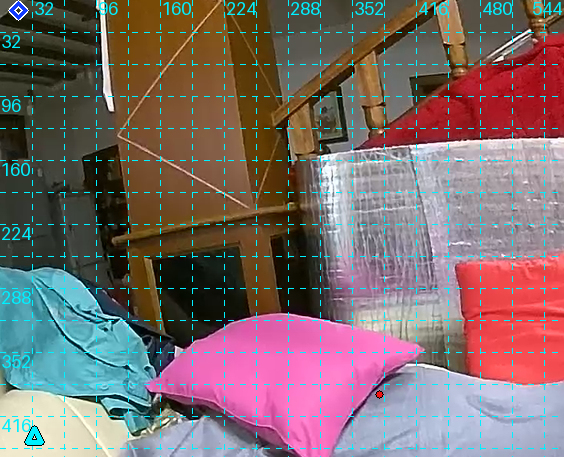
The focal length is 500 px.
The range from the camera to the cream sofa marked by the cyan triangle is 0.65 m.
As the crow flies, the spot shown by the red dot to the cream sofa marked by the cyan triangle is 0.61 m.
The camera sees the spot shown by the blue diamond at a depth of 3.00 m.
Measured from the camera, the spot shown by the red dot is 0.85 m away.
